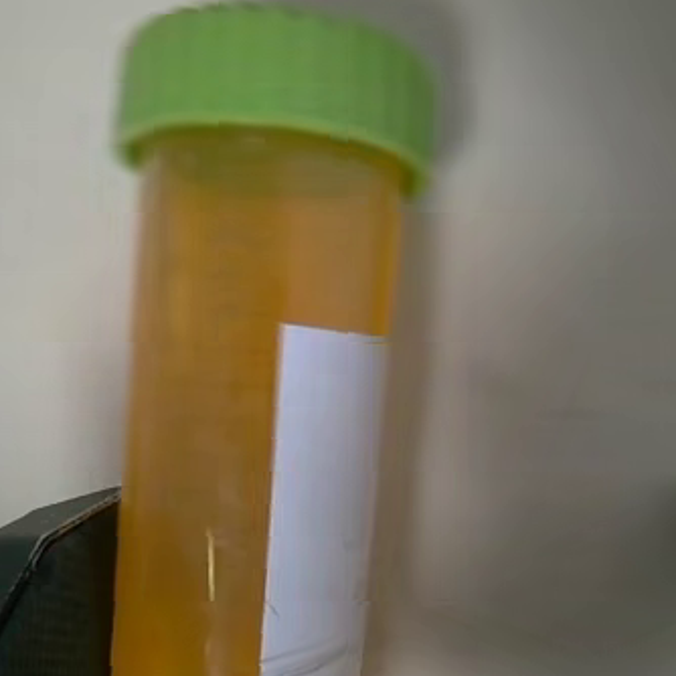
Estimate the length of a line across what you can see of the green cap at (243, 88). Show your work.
Actual span ~ 3.3 cm
Edges: (125, 79), (433, 105)
Apparent span = sqrt((433 - 125)**2 + (105 - 79)**2) = 309 px
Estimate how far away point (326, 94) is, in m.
0.077
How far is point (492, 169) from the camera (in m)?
0.103
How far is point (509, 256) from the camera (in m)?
0.104
